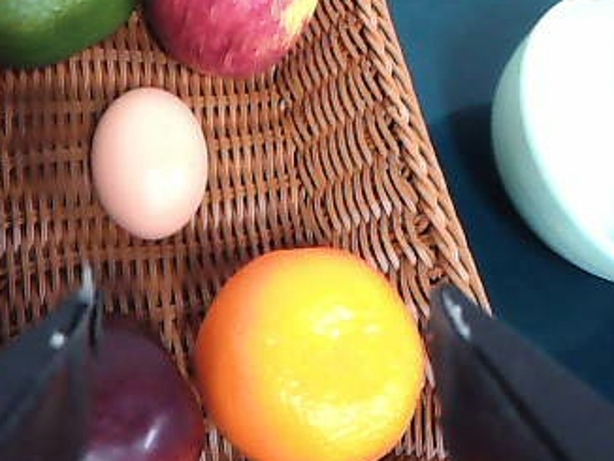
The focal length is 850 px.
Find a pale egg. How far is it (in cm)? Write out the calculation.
Position in the image: (149, 147)
Opposite edges: (148, 89), (148, 238)
Size in the image = 238 - 89 = 149 px
Real size ≈ 5.7 cm
Depth = focal length × real size / size in the image = 850 × 5.7 / 149 = 32.5 cm
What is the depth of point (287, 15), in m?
0.343
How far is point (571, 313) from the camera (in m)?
0.398
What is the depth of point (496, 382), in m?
0.097
